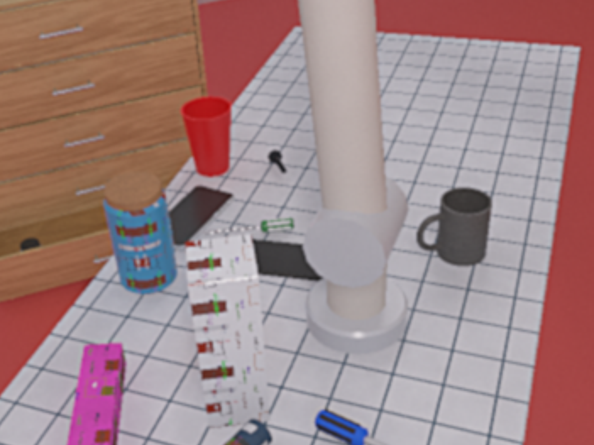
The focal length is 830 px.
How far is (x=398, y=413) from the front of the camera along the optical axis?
0.925 meters

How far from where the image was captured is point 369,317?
1.001m

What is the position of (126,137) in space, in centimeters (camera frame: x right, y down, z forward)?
(-51.8, -25.6, 247.2)

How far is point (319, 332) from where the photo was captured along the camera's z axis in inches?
39.59

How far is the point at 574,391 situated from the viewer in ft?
6.956

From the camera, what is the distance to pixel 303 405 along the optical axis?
93.8 centimetres

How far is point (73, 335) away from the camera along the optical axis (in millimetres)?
1042

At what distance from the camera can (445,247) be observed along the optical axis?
3.699ft

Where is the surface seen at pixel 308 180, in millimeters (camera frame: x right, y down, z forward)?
(18, -67, 1322)

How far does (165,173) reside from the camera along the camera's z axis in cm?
259.2

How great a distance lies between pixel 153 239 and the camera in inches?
41.43
